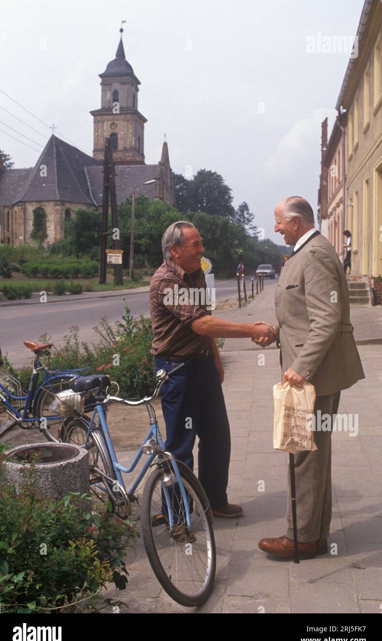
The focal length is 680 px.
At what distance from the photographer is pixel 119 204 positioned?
7747cm

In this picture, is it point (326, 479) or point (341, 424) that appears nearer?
point (326, 479)

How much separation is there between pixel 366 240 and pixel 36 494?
18.8 meters

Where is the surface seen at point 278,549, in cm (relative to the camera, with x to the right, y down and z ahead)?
(49, 129, 387)

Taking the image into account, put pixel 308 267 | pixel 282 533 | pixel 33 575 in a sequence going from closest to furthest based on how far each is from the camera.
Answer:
pixel 33 575 → pixel 308 267 → pixel 282 533

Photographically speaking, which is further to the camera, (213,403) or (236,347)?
(236,347)

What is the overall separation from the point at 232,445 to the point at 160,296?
108 inches

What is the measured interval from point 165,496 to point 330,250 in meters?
1.56

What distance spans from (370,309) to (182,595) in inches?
614

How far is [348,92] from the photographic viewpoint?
23945 mm

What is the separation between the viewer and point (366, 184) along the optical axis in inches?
827

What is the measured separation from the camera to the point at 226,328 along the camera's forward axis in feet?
12.9

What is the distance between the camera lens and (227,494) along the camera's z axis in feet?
16.8

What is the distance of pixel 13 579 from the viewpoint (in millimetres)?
2774

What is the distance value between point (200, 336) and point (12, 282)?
38895 mm

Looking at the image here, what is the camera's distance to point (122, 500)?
4074 millimetres

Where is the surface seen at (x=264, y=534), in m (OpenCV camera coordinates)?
(0.46, 1.34, 4.30)

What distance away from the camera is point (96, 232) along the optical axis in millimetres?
65284

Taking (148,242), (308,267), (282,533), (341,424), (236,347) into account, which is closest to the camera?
(308,267)

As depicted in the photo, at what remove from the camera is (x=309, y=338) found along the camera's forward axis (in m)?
3.60

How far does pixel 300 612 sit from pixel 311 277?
1654 millimetres

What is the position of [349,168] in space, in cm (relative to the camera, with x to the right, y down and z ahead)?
(600, -571, 2585)

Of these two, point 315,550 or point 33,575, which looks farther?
point 315,550
